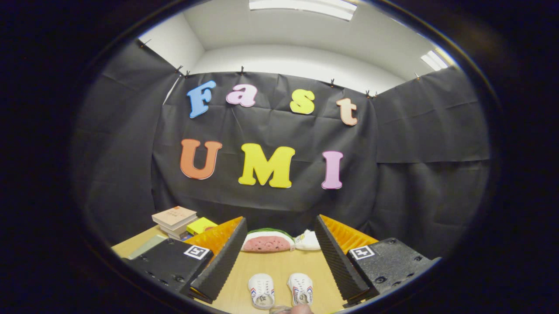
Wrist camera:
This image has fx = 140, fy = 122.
From the surface at (283, 146), how far is the watermelon slice at (267, 240)? -> About 679 millimetres.
From the surface at (306, 188), how far is the surface at (308, 100)? -> About 772 millimetres.
From the surface at (334, 175), how far is the surface at (178, 124)? -> About 1310 millimetres.
From the surface at (343, 199), how far is the surface at (219, 165)? -> About 923 millimetres.
Find the depth of the surface at (178, 124). -> About 876 millimetres.
Depth estimate for the watermelon slice at (267, 240), please. -> About 561 millimetres.
